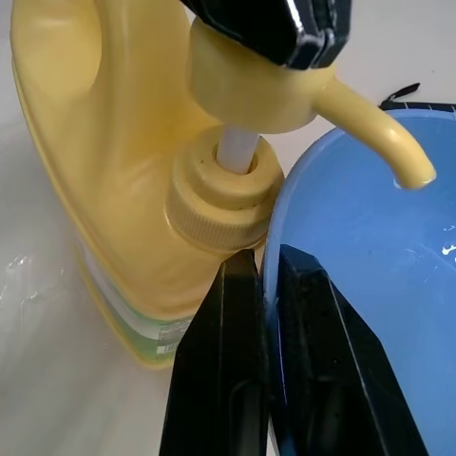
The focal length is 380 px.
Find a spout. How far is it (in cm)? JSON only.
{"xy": [345, 108], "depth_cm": 6.8}
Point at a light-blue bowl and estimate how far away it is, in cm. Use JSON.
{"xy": [446, 266], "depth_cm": 14.8}
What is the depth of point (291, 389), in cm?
6.6
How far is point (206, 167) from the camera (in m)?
0.099
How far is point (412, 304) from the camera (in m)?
0.142
